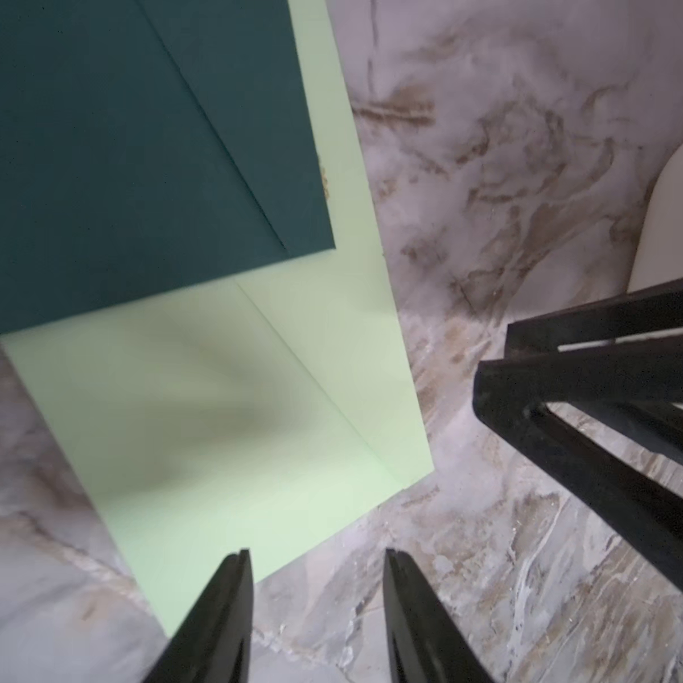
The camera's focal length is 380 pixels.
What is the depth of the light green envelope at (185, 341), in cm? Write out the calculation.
Real size ≈ 11.0 cm
Opposite edges: (46, 420), (377, 233)
Apparent size = √((377 − 46)² + (420 − 233)²) = 380 px
Distance = focal length × real size ÷ apparent size = 380 × 11.0 ÷ 380 = 11.0 cm
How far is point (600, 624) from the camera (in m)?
0.234
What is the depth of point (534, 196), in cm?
15.5
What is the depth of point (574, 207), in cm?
16.5
